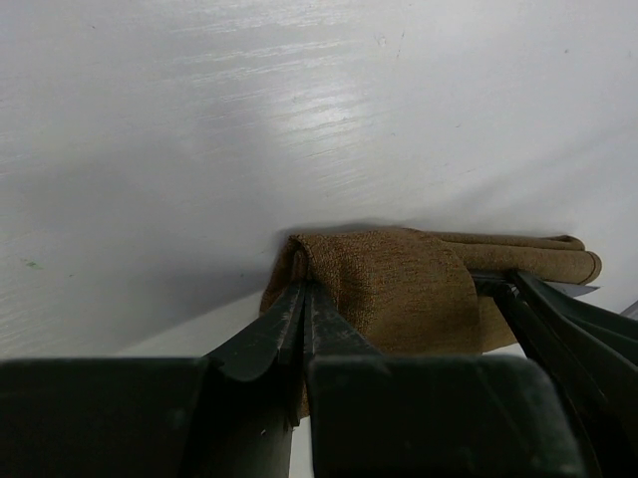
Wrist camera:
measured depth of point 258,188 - 13cm
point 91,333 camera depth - 12cm
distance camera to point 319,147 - 13cm
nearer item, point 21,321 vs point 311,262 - point 21,321
